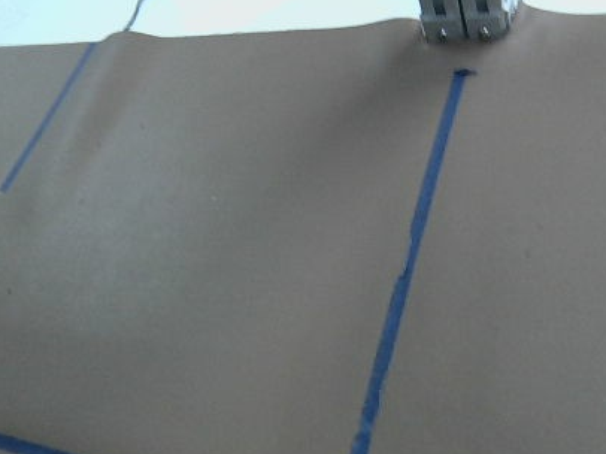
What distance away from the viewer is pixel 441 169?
19.05 inches

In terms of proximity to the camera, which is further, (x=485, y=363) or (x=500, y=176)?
(x=500, y=176)

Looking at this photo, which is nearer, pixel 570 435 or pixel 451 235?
pixel 570 435

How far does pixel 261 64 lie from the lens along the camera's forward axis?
622 millimetres

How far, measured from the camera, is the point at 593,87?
478 mm

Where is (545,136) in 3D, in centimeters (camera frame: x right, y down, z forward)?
(16.6, -6.2, 46.8)

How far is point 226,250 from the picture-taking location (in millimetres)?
511

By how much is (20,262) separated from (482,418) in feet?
1.318

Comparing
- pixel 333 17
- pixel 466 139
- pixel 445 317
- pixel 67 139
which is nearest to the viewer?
pixel 445 317

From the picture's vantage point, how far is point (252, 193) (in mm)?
535

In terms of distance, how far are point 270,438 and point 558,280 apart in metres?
0.196

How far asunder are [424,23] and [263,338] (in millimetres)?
276

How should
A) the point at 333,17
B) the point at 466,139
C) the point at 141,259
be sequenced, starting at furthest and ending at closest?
the point at 333,17 → the point at 141,259 → the point at 466,139

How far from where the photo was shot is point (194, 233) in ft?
1.742

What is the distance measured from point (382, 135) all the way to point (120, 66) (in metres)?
0.312

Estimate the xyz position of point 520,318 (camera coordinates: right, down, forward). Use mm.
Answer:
(128, 54, 399)

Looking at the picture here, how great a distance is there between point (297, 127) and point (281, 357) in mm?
202

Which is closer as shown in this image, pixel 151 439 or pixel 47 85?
pixel 151 439

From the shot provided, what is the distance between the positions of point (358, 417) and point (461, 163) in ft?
0.631

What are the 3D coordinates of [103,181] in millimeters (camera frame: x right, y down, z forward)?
(-172, -39, 605)

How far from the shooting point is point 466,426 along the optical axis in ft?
1.226

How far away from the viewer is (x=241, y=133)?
1.900 ft

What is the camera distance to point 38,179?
640 millimetres
